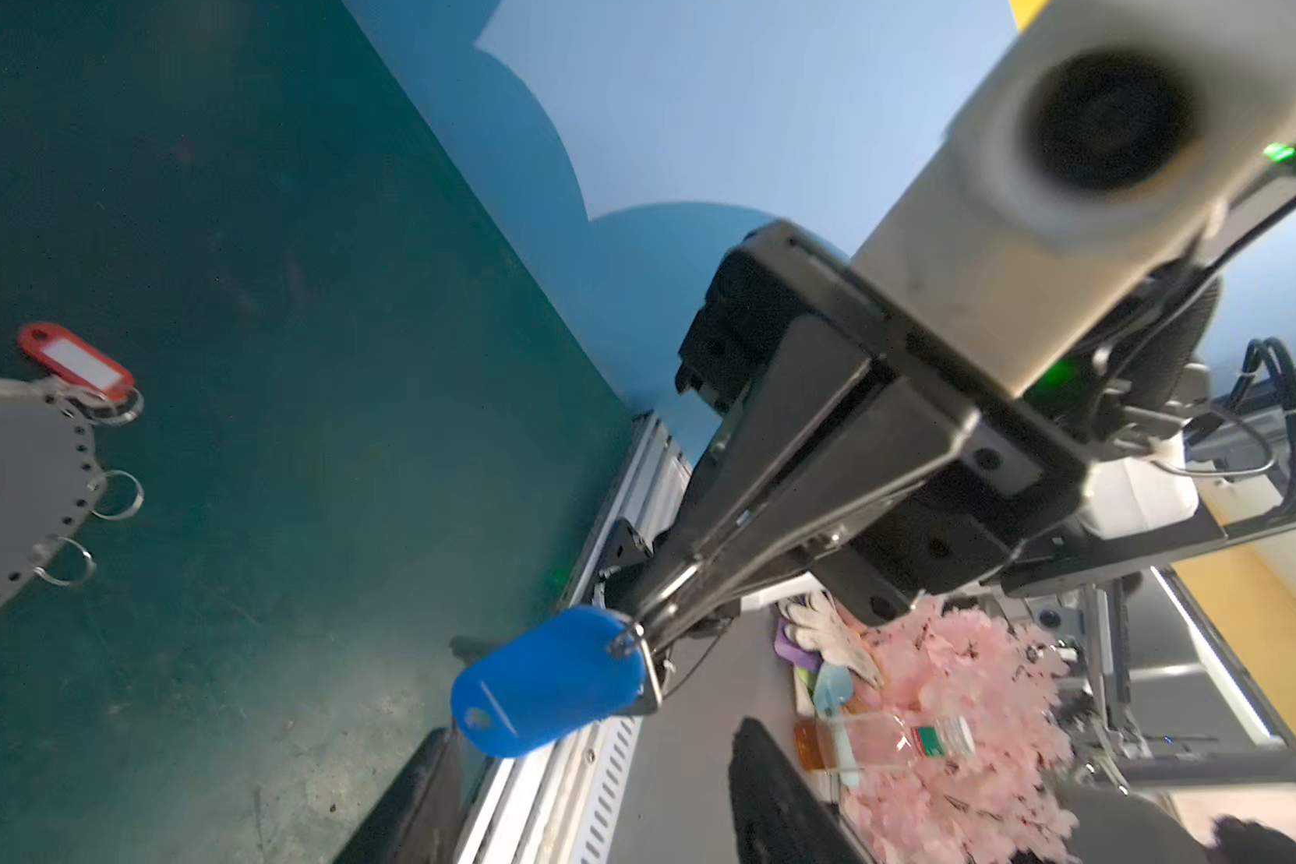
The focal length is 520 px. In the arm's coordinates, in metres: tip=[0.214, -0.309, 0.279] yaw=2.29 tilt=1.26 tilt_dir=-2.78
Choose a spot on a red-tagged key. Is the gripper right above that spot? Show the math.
Red-tagged key: pixel (47, 343)
Going straight down, the gripper lands at: (160, 820)
Offset right in the image ≈ -0.126 m
Offset up in the image ≈ 0.185 m
Image right, in the arm's axes = (cos(yaw), sin(yaw)) = (cos(2.29), sin(2.29)) = (-0.659, 0.752)
Image up, in the arm's axes = (-sin(yaw), cos(yaw)) = (-0.752, -0.659)
Move = offset right × image right + offset up × image up = -0.126 × (-0.659, 0.752) + 0.185 × (-0.752, -0.659) = (-0.056, -0.217) m
Goal = tip + move = (0.214, -0.309) + (-0.056, -0.217) = (0.158, -0.526) m
Distance to move = √((-0.056)² + (-0.217)²) = 0.224 m
Lined up (within 0.02 m)? 0.224 ≥ 0.02, so no
